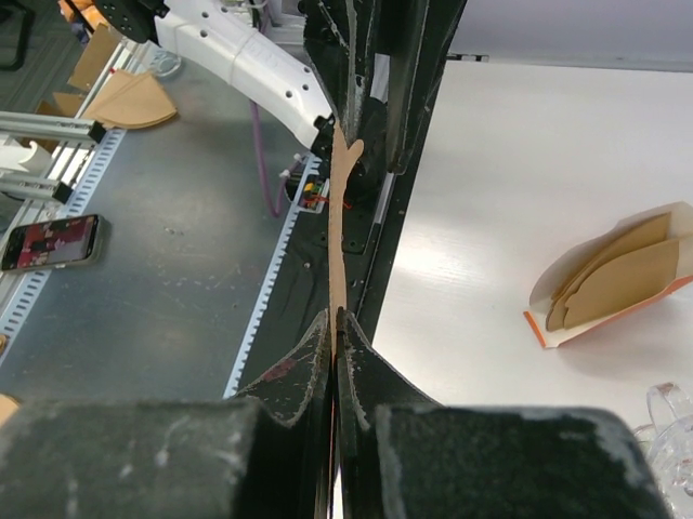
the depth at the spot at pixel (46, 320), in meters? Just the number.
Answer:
0.597
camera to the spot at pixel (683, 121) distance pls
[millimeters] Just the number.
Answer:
527
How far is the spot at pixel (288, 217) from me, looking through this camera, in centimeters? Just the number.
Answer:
58.5
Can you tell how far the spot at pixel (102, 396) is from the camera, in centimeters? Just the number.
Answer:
53.5
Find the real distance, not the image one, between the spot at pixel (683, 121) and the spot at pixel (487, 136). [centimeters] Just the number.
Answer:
23.6
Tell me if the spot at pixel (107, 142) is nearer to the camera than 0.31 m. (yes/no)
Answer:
no
